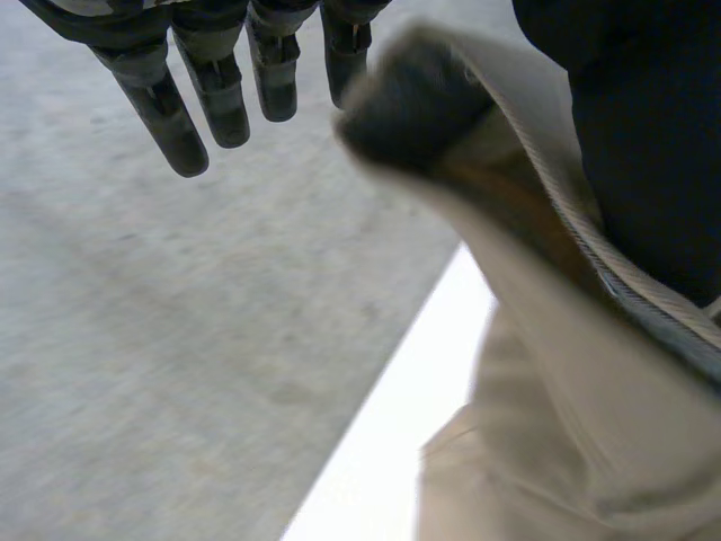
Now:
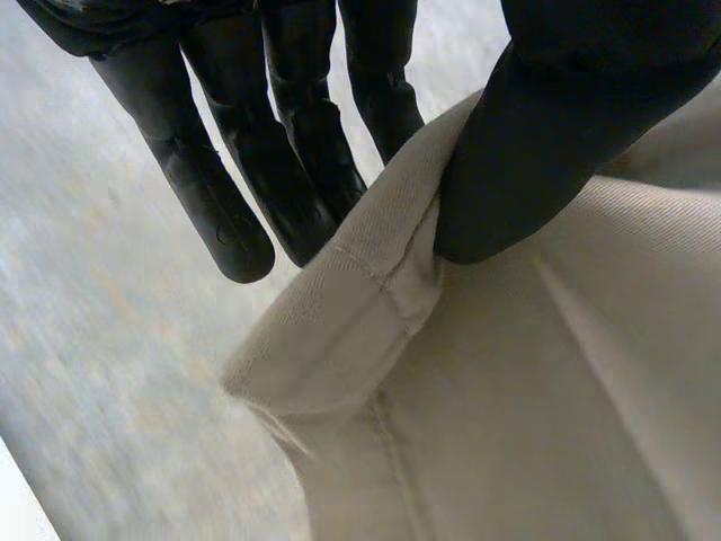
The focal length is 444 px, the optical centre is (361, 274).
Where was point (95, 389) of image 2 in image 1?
out of view
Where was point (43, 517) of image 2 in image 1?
out of view
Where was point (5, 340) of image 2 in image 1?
out of view
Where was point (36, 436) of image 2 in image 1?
out of view
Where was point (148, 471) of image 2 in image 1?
out of view
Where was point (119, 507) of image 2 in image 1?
out of view
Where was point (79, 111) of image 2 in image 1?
out of view
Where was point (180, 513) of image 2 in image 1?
out of view
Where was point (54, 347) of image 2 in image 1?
out of view
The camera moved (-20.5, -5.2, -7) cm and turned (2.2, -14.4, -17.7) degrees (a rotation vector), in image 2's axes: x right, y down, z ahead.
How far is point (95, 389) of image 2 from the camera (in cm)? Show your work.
Match in image 1: out of view, so can't triangulate
Depth by eye ≈ 65.0 cm
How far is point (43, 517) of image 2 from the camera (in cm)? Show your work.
Match in image 1: out of view, so can't triangulate
Depth by eye ≈ 60.3 cm
